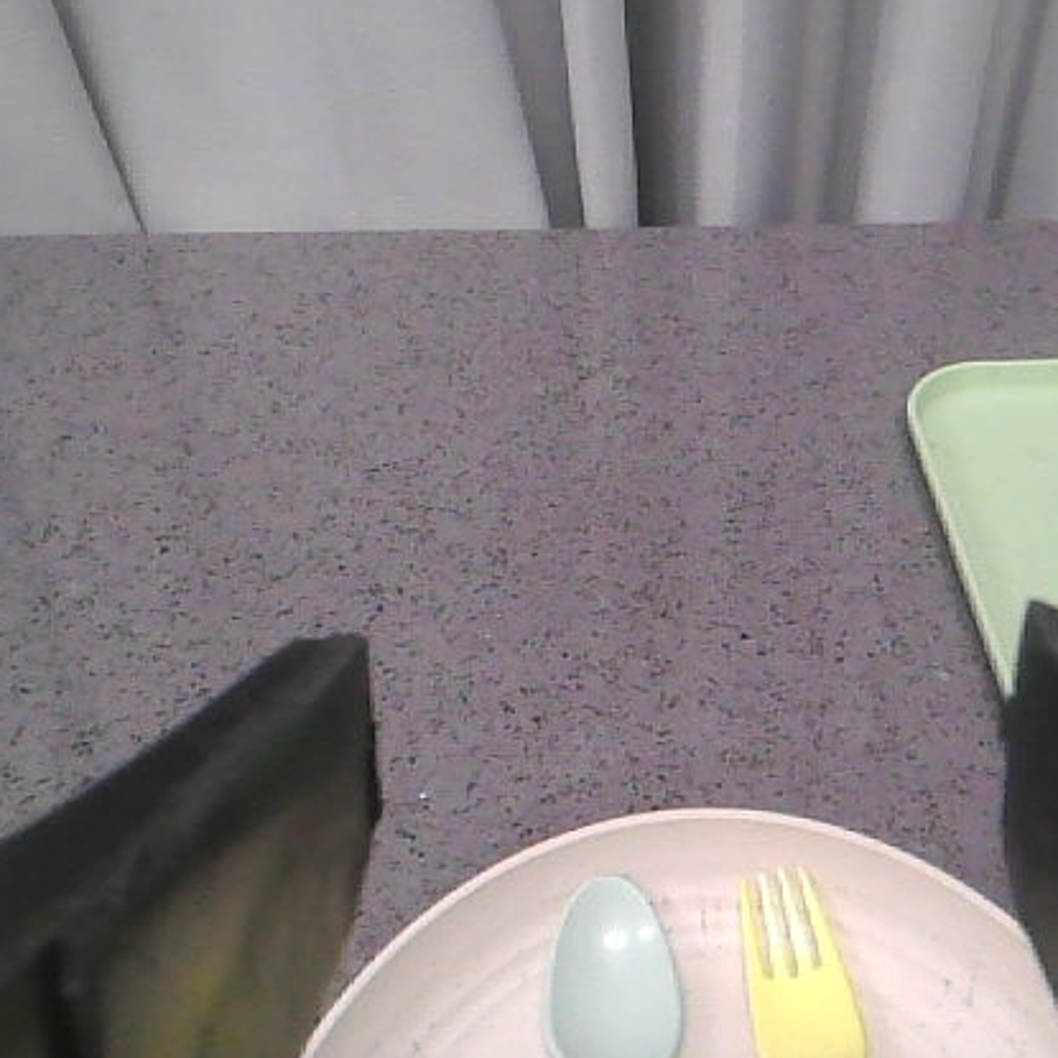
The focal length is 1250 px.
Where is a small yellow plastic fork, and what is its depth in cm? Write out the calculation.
Pixel: (801, 987)
Edges: (747, 995), (848, 970)
Apparent size = √((848 − 747)² + (995 − 970)²) = 104 px
Physical size ≈ 2.6 cm
Distance from the camera = focal length × physical size ÷ apparent size = 1250 × 2.6 ÷ 104 = 31.2 cm
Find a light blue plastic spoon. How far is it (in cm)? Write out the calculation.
Pixel: (618, 987)
Edges: (549, 981), (679, 981)
Apparent size = 679 − 549 = 130 px
Physical size ≈ 3.2 cm
Distance from the camera = focal length × physical size ÷ apparent size = 1250 × 3.2 ÷ 130 = 30.8 cm
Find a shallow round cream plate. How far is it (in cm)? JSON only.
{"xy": [681, 949], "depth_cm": 32.3}
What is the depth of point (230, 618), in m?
0.41
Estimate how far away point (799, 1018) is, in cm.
30.5
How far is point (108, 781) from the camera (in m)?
0.08
